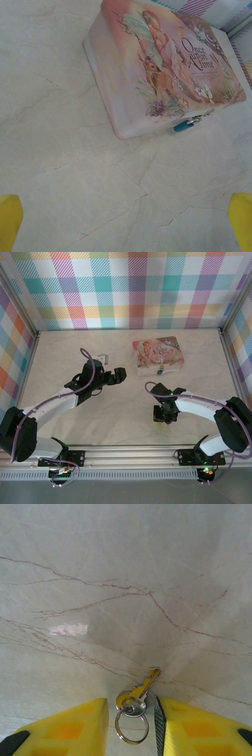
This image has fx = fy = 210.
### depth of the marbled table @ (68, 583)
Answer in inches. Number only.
2.9

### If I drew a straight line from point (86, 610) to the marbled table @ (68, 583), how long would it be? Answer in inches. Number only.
0.5

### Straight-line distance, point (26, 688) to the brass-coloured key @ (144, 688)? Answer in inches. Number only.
2.3

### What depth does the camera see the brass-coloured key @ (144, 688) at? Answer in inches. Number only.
3.4

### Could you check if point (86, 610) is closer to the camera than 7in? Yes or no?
yes

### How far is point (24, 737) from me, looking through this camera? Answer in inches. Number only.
2.4

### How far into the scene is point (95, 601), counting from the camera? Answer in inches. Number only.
2.9

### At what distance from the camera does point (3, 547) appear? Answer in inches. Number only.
2.8

